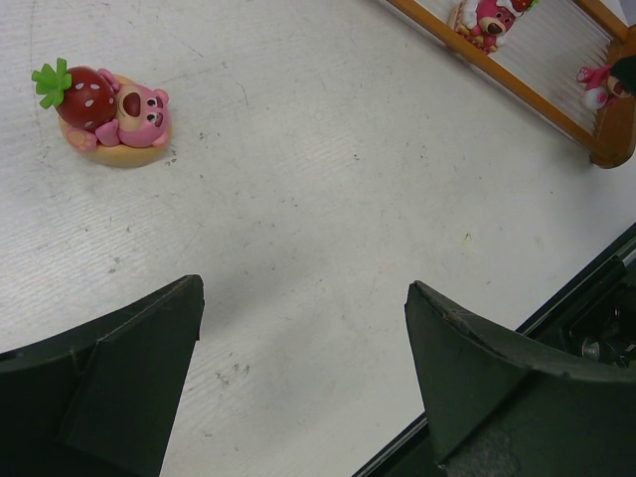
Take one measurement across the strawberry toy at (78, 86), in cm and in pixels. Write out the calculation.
True span ~ 2.9 cm
Opposite edges: (59, 116), (90, 68)
Span in pixels = sqrt((90 - 59)**2 + (116 - 68)**2) = 57 px
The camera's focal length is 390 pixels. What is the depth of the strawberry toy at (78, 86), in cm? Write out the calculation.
Depth = focal length * true span / span in pixels = 390 * 2.9 / 57 = 19.8 cm
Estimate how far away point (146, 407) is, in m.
0.10
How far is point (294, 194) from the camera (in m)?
0.29
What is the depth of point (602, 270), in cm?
44.0
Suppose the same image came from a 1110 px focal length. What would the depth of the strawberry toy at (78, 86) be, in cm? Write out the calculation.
Depth = focal length * true span / span in pixels = 1110 * 2.9 / 57 = 56.5 cm
